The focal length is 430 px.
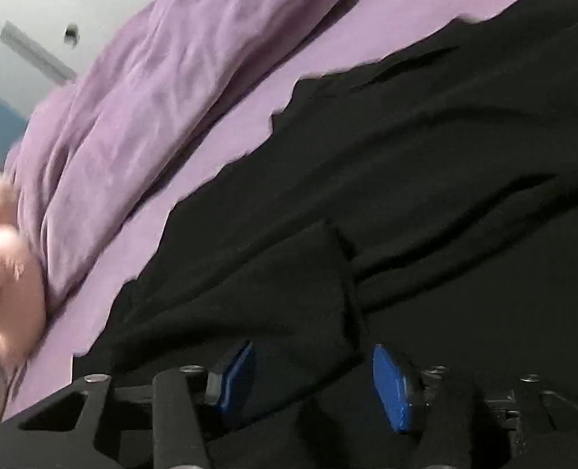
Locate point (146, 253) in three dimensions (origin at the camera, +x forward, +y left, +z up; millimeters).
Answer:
(489, 167, -21)

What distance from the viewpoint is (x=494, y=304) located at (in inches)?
5.39

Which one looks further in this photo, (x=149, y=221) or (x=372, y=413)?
(x=149, y=221)

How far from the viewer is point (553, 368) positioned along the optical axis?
109 mm

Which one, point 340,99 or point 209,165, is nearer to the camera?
point 340,99

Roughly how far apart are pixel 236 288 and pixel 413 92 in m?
0.15

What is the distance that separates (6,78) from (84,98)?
1942 millimetres

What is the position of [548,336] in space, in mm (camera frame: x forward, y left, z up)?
(116, -81, -31)

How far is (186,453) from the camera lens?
6.2 cm

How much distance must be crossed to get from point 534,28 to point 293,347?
19.7 centimetres

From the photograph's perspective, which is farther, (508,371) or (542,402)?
(508,371)

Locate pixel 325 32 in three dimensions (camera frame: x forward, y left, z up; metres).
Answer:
(0.444, -0.038, 0.225)

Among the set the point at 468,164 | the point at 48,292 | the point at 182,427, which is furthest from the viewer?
the point at 48,292

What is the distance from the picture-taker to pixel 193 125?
1.784 ft

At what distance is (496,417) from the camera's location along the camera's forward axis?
7.3 cm

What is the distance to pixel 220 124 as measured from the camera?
0.53 m

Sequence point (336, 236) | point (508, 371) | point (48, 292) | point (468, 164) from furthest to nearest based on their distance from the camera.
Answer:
point (48, 292) > point (336, 236) > point (468, 164) > point (508, 371)

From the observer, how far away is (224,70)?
499 mm

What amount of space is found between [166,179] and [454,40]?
0.46 metres

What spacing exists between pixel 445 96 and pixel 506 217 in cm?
9.0

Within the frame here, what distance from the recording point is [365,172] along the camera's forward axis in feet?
0.75

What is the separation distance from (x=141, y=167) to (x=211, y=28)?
8.59 inches

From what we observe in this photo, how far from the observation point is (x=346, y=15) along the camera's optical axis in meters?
0.43
